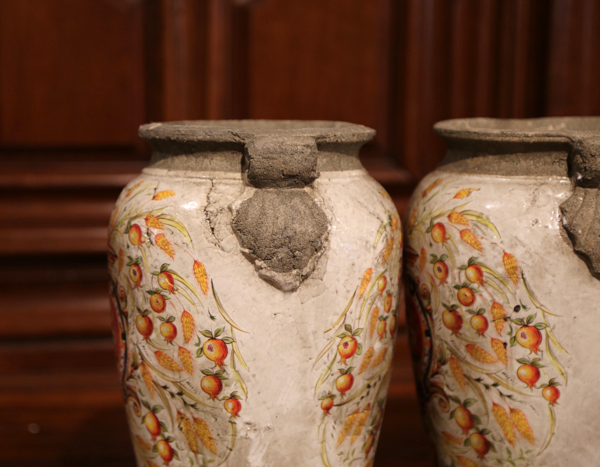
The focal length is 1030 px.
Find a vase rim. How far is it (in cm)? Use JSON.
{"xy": [254, 130], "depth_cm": 65.6}
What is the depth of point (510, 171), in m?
0.66
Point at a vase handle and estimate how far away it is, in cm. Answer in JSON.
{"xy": [281, 210], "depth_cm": 61.3}
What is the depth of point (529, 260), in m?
0.64
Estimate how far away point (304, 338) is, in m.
0.63
